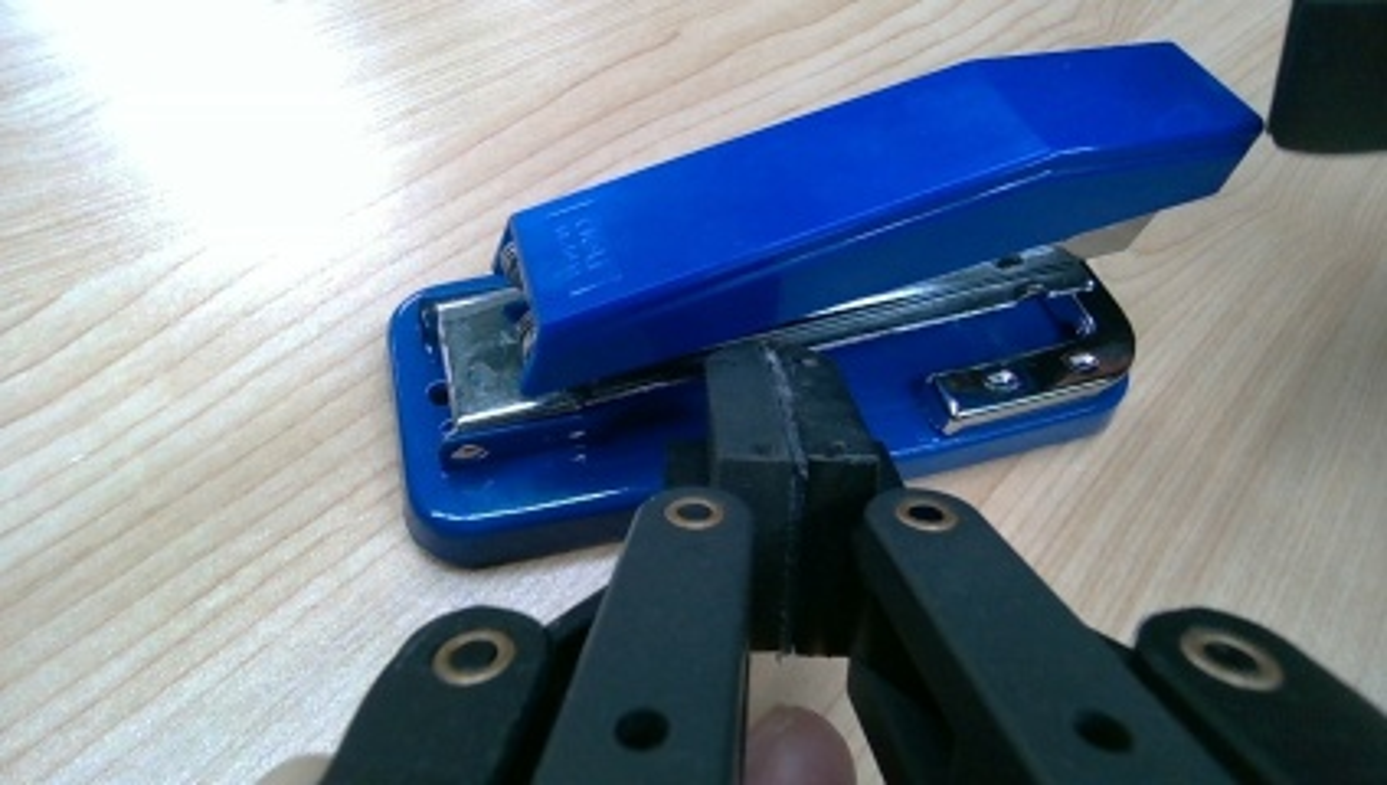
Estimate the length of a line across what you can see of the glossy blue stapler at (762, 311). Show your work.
Physical size ≈ 12.2 cm
Edge pixels: (398, 400), (1143, 220)
Size in the image = √((1143 - 398)² + (400 - 220)²) = 766 px
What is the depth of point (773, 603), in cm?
6.8
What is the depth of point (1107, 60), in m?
0.106
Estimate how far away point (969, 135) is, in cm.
9.6
